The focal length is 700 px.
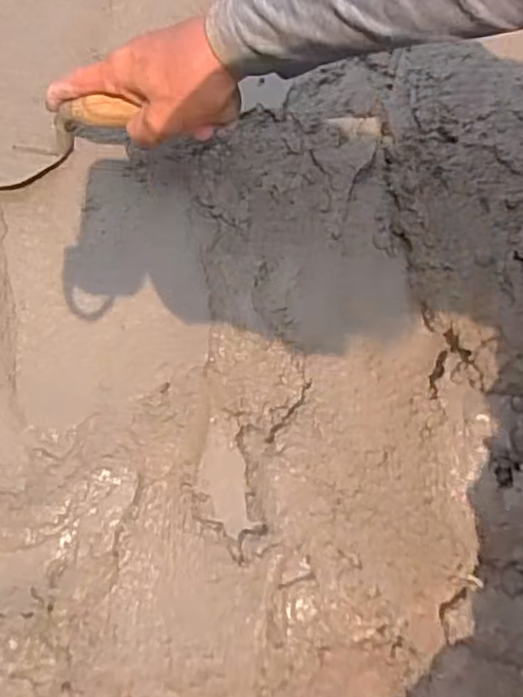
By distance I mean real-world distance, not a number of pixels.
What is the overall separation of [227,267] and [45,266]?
132 mm

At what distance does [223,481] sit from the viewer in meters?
0.474

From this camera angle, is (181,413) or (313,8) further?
(181,413)

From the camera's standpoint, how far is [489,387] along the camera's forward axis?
18.76 inches

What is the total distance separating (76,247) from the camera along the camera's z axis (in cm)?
49.9

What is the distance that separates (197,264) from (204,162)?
3.27 inches

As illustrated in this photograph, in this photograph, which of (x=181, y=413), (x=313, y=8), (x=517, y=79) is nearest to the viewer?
(x=313, y=8)

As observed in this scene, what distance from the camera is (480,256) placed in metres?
0.502

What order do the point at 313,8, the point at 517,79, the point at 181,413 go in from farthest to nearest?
the point at 517,79 > the point at 181,413 > the point at 313,8

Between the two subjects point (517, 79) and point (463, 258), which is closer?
point (463, 258)

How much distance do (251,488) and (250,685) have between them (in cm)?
10.3

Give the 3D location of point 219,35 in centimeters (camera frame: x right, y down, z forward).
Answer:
(-2.3, -18.0, 37.2)

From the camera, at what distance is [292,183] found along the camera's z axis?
0.524 metres

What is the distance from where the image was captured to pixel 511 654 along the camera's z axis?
47.2 centimetres

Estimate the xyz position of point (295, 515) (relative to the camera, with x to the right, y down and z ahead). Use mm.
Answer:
(17, 90, 453)

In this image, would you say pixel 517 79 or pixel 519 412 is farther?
pixel 517 79

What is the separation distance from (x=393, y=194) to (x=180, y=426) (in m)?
0.223

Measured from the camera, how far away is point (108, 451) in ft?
1.494

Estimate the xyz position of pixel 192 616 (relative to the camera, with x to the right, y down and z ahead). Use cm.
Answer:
(-4.2, 14.3, 44.6)

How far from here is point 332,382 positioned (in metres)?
0.484

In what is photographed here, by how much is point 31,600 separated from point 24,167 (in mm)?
280

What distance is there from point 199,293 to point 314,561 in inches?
6.93

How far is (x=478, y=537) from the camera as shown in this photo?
477 millimetres
